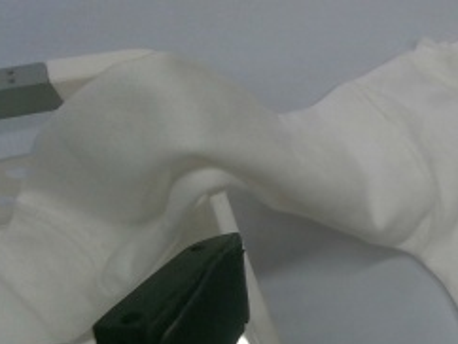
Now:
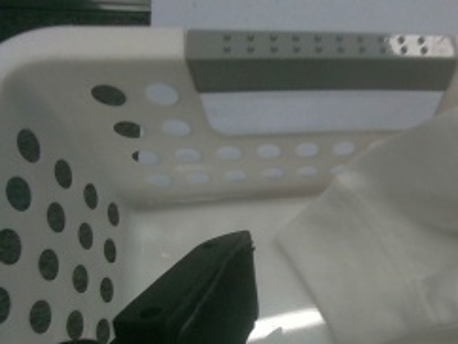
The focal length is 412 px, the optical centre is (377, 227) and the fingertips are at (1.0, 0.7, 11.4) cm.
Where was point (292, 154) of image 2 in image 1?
out of view
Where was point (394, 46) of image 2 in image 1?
out of view
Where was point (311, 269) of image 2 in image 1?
[19, 281]
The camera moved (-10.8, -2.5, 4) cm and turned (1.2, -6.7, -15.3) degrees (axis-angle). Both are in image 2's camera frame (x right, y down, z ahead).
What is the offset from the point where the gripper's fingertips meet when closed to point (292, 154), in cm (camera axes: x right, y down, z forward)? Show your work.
In image 1: out of view, so can't triangulate
Depth ≈ 15.5 cm
Right of the camera = (x - centre x) × depth / focal length = (292 - 377) × 15.5 / 412 = -3.2 cm
Down from the camera = (y - centre y) × depth / focal length = (154 - 227) × 15.5 / 412 = -2.7 cm
From the fingertips = (right, down, depth) - fingertips = (-3.2, -2.7, 15.5) - (1.0, 0.7, 11.4) = (-4.2, -3.4, 4.1) cm
Is that point where the fingertips would close? no
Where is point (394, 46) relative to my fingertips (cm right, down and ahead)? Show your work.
In image 1: out of view, so can't triangulate
Depth ≈ 12.4 cm
Right of the camera = (x - centre x) × depth / focal length = (394 - 377) × 12.4 / 412 = 0.5 cm
Down from the camera = (y - centre y) × depth / focal length = (46 - 227) × 12.4 / 412 = -5.4 cm
From the fingertips = (right, down, depth) - fingertips = (0.5, -5.4, 12.4) - (1.0, 0.7, 11.4) = (-0.5, -6.1, 1.0) cm
Is that point where the fingertips would close? no
